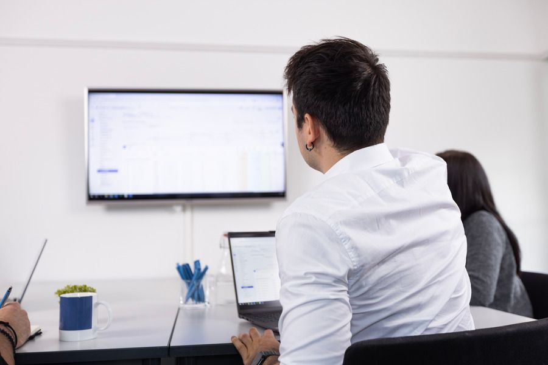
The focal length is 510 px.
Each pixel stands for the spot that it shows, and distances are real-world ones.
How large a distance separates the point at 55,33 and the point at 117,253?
1.18m

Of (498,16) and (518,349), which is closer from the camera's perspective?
(518,349)

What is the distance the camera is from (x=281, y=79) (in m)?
2.74

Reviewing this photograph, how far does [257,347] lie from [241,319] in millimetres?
394

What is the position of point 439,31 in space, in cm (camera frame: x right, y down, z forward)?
(96, -88, 296)

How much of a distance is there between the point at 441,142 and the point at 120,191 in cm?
179

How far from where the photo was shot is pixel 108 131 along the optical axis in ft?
8.33

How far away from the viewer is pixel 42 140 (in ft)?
8.50

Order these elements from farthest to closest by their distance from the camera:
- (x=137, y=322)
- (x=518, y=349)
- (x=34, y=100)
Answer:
(x=34, y=100) > (x=137, y=322) > (x=518, y=349)

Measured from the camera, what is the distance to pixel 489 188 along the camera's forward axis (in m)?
2.17

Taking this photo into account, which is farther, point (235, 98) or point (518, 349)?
point (235, 98)

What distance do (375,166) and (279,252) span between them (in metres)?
0.30

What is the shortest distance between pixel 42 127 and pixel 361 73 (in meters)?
2.03

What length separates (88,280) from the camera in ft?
8.43

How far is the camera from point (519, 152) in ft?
9.85

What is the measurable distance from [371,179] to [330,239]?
169 millimetres

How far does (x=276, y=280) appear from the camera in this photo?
1.76 m

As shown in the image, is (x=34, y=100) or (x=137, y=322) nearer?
(x=137, y=322)

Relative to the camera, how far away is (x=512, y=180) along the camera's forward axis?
298 centimetres

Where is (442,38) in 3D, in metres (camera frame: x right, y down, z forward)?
(0.98, -0.84, 2.96)

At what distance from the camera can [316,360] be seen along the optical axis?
0.89 metres

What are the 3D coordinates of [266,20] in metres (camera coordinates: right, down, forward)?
(-0.04, -0.88, 2.79)

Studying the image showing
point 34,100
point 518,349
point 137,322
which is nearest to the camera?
point 518,349
